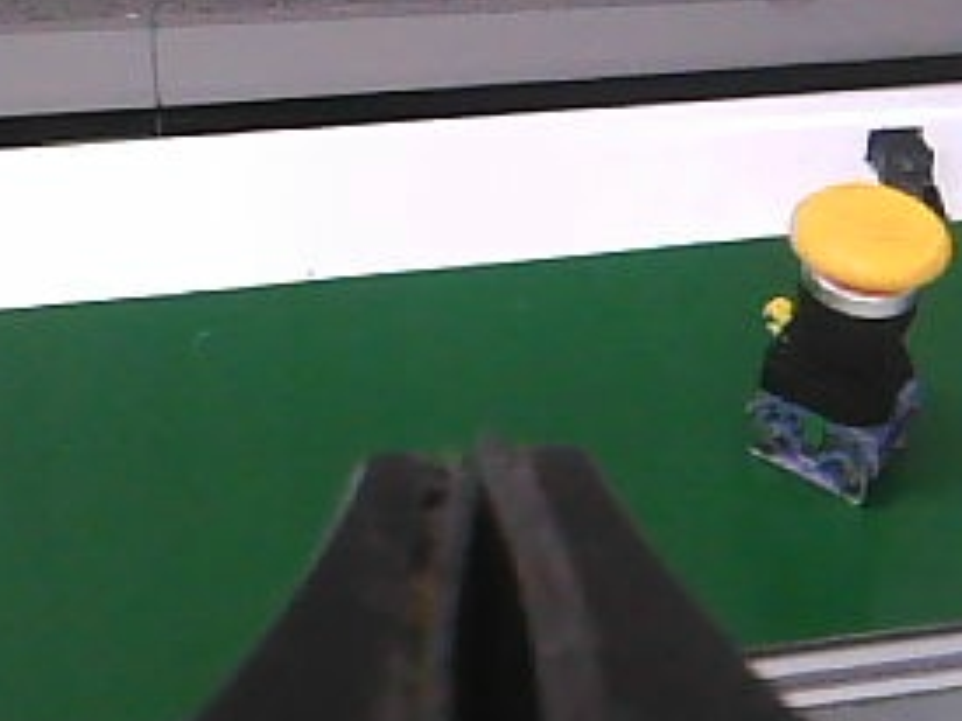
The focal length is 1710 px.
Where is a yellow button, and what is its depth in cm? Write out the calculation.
Pixel: (869, 239)
Endpoints: (792, 238), (949, 238)
Apparent size = 949 - 792 = 157 px
Actual size ≈ 3.6 cm
Distance = focal length * actual size / apparent size = 1710 * 3.6 / 157 = 39.2 cm
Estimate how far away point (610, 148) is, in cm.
67.9
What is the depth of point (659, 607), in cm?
9.3
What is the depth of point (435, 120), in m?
0.692
